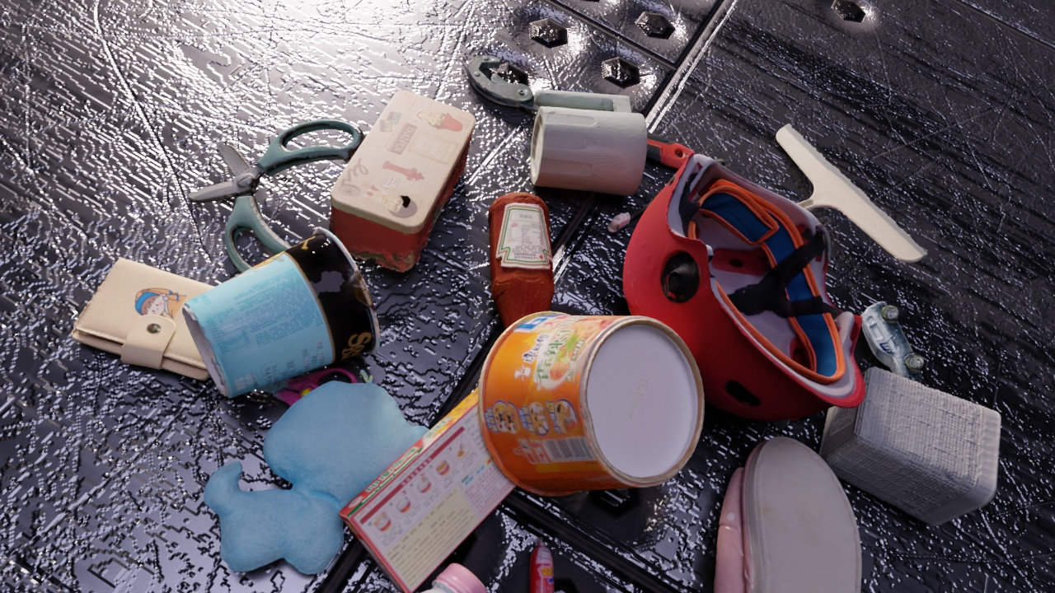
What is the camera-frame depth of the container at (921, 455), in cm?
66.1
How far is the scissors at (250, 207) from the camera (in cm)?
68.7
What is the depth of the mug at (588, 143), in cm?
77.4
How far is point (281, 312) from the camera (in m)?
0.53
